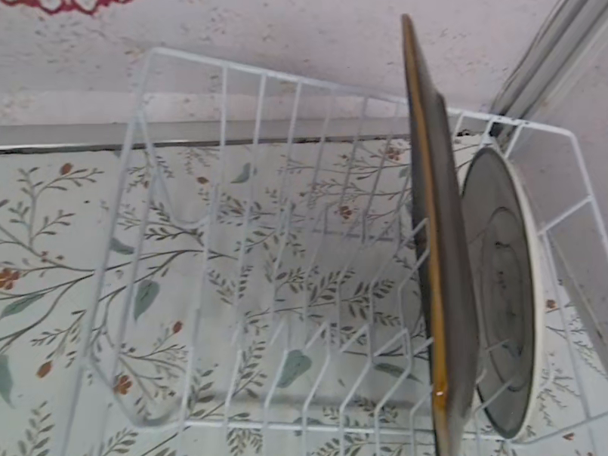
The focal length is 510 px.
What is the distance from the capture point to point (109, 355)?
0.35m

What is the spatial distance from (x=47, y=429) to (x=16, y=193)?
0.17m

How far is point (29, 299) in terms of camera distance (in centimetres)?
36.1

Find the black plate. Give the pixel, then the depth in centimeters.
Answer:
[445,272], 18.2 centimeters

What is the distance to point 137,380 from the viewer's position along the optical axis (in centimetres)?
34.7

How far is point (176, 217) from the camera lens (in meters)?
0.42

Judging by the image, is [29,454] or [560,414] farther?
[560,414]

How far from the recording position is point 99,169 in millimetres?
424

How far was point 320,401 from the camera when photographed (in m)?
0.36

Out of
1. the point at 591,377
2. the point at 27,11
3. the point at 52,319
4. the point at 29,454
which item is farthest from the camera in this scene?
the point at 591,377

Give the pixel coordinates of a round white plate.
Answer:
(503,288)

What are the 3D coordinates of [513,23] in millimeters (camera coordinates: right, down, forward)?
(215, -194, 508)

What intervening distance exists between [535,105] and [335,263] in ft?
1.04

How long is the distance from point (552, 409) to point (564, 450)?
0.03 m

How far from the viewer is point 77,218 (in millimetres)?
399

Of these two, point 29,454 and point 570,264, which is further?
point 570,264

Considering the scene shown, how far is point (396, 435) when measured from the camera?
362 mm

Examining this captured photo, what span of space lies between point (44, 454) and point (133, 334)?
8.4 cm

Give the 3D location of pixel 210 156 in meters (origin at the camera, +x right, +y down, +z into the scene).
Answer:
(-0.080, -0.058, 0.456)
